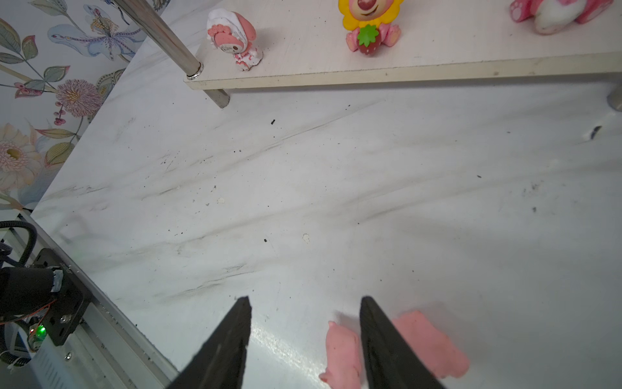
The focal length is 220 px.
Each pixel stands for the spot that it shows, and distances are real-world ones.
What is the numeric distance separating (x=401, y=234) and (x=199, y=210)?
265 millimetres

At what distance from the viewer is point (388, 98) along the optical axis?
0.264 meters

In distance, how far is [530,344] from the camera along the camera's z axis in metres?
0.153

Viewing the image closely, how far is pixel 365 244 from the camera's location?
216mm

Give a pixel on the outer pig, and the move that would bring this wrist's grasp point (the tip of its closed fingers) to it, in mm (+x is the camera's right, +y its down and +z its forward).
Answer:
(434, 347), offset (90, 53, 52)

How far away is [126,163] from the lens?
425 millimetres

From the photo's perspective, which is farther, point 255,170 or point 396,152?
point 255,170

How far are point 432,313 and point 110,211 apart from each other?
49.9 cm

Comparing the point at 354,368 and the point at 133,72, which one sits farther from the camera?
the point at 133,72

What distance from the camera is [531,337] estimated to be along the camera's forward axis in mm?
154

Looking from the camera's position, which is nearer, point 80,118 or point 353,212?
point 353,212

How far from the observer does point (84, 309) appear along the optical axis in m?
0.324

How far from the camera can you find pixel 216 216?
0.975 feet

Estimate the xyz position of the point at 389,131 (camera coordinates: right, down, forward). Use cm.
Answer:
(9.9, -5.6, 24.8)

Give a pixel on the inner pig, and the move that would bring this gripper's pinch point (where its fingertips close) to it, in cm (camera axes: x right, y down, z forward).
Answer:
(342, 350), offset (3.2, 7.1, 7.5)

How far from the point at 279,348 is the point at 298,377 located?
0.028 meters

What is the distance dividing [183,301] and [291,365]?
15.3 centimetres

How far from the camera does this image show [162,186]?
1.180 feet

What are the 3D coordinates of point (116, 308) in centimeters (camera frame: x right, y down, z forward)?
(-26.2, 16.4, 30.5)
